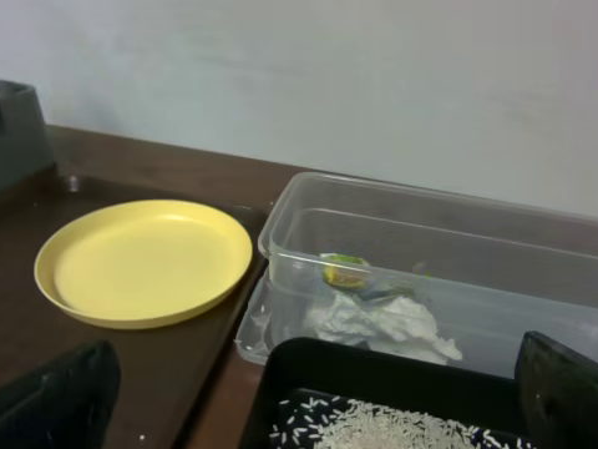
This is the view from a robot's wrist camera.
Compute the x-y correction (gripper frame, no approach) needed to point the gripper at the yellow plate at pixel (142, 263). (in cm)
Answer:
15.8cm left and 12.1cm down
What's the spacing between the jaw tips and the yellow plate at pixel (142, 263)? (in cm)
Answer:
Around 32.4cm
